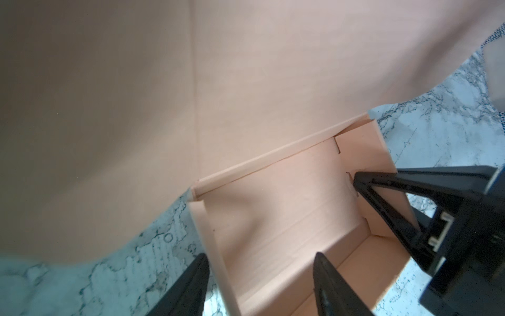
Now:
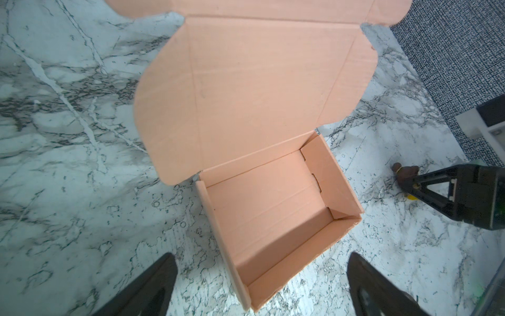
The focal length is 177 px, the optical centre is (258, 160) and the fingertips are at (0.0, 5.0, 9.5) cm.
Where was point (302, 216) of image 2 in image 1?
[333, 233]
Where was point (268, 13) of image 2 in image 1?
out of view
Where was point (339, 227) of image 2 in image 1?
[382, 251]
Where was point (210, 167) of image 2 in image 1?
[210, 175]
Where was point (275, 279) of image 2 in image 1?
out of view
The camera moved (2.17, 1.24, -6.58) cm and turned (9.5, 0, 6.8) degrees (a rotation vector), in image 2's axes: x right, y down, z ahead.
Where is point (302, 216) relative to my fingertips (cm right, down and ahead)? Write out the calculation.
Same point in image 1: (333, 233)
Lens distortion: small
With the camera's turn undone = (333, 233) rotated by (-9.5, 0, -6.8) degrees = (350, 259)
Parallax in x = 350 - 302 = 48 px
Pixels from centre = 350 - 258 = 92 px
Depth = (focal length * move right - pixels from centre * move ahead) / parallax = (177 * 2.17 - 92 * (-6.58)) / 48 = (384.09 - (-605.36)) / 48 = 989.45 / 48 = 20.6 cm
Right of the camera ~ 5.2 cm
Down from the camera ~ 6.0 cm
Offset = (right, down, depth) - fingertips = (5.2, 6.0, 20.6) - (0.0, 5.0, 9.5) = (5.2, 1.0, 11.1) cm
If I closed now, would that point be between the fingertips? no
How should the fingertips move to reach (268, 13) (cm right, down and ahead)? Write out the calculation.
Same point in image 1: out of view, so can't triangulate
Depth ~ 9.0 cm
Right of the camera ~ 0.5 cm
Down from the camera ~ -7.1 cm
Offset = (right, down, depth) - fingertips = (0.5, -7.1, 9.0) - (0.0, 5.0, 9.5) = (0.5, -12.1, -0.5) cm
If I closed now, would that point be between the fingertips? no
